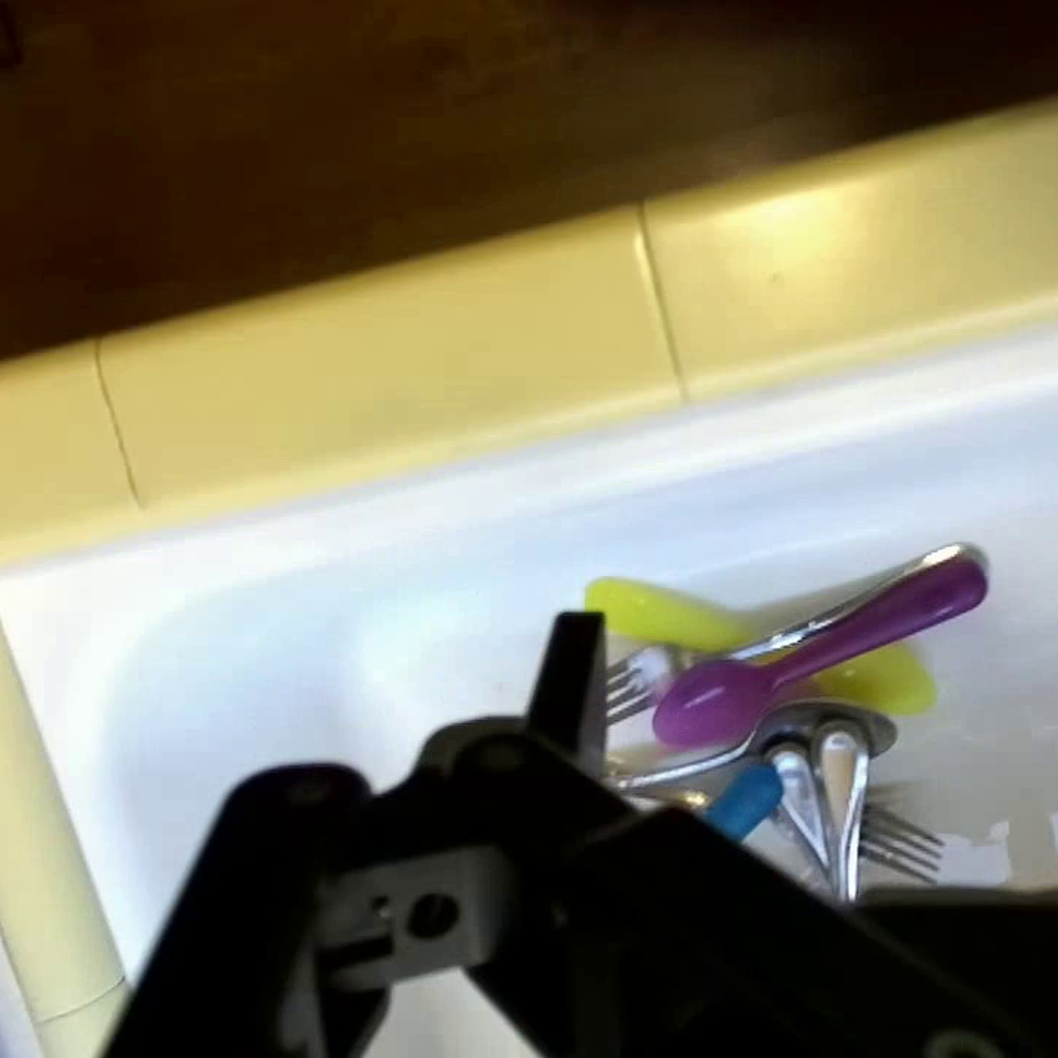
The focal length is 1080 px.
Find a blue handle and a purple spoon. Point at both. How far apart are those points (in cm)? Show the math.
Blue handle: pixel (747, 803), depth ~ 48.5 cm
Purple spoon: pixel (720, 692), depth ~ 47.2 cm
Difference across the image ~ 5.3 cm
Depth difference = 48.5 - 47.2 = 1.3 cm
Total distance = sqrt(difference across the image**2 + depth difference**2) = sqrt(5.3**2 + 1.3**2) = 5.5 cm
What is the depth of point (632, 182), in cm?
119.1
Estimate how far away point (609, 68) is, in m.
1.17
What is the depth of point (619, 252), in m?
0.28
